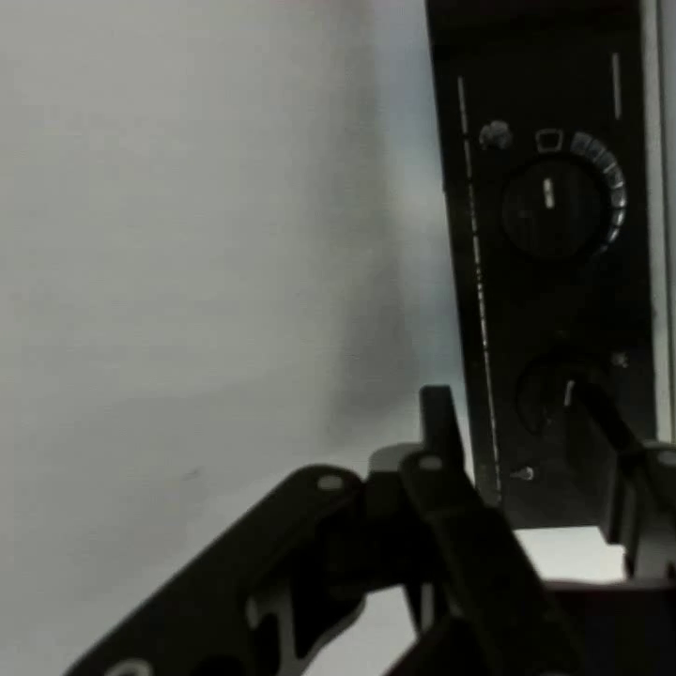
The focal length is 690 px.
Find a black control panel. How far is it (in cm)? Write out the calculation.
Location: (555, 290)
Edges: (453, 267), (649, 251)
Size in the image = √((649 − 453)² + (267 − 251)²) = 197 px
Physical size ≈ 4.9 cm
Depth = focal length × physical size ÷ size in the image = 690 × 4.9 ÷ 197 = 17.2 cm
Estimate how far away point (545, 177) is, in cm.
16.9
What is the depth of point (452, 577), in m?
0.089
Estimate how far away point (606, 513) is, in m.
0.141
